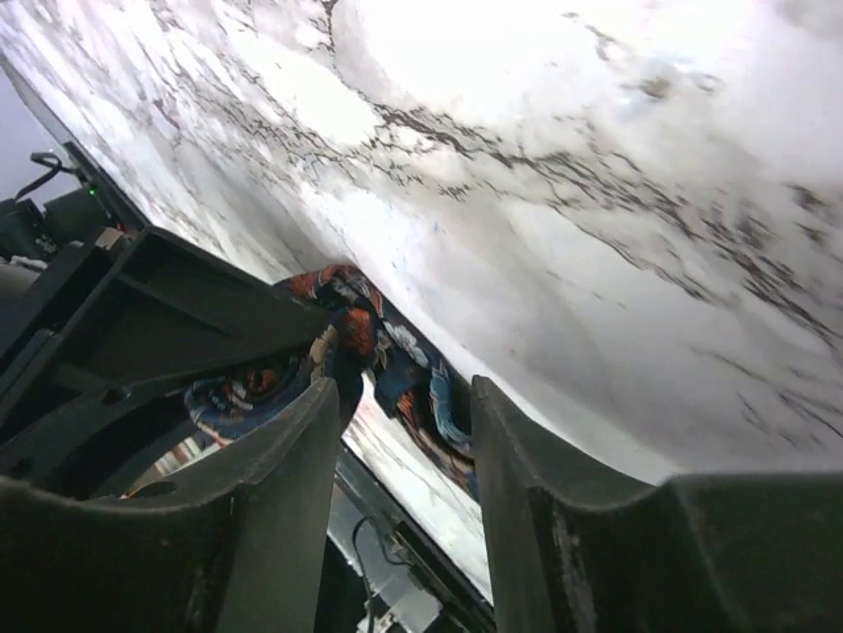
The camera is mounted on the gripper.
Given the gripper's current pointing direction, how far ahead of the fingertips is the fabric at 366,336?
~4.4 cm
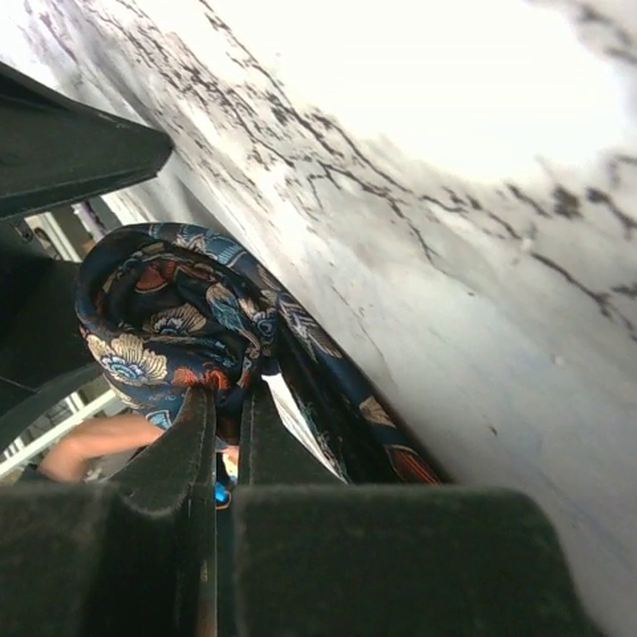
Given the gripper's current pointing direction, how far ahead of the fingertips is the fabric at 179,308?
~1.0 cm
